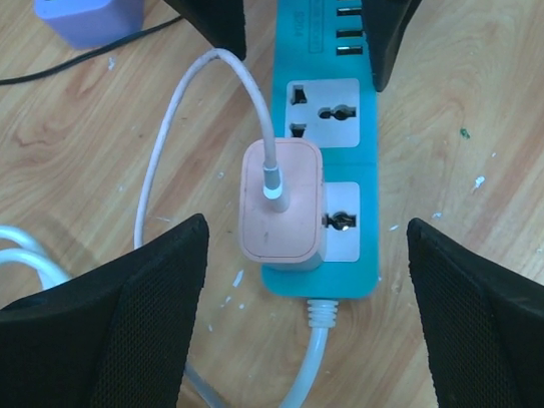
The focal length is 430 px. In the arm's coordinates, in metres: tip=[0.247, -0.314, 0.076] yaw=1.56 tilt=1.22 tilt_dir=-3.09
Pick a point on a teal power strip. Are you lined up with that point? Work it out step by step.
Teal power strip: pixel (343, 280)
Where the gripper would land if lowered vertically: (306, 225)
Error right in the picture: about 0.010 m
Error up in the picture: about -0.015 m
Picture right, in the arm's axes = (cos(yaw), sin(yaw)) = (cos(1.56), sin(1.56)) = (0.011, 1.000)
Picture up, in the arm's axes = (-sin(yaw), cos(yaw)) = (-1.000, 0.011)
Move = error right * picture right + error up * picture up = 0.010 * (0.011, 1.000) + (-0.015) * (-1.000, 0.011) = (0.015, 0.010) m
New position = tip + move = (0.247, -0.314) + (0.015, 0.010) = (0.262, -0.304) m
Distance to move = sqrt(0.015^2 + 0.010^2) = 0.018 m
Lined up (within 0.02 m)? 0.018 < 0.02, so yes
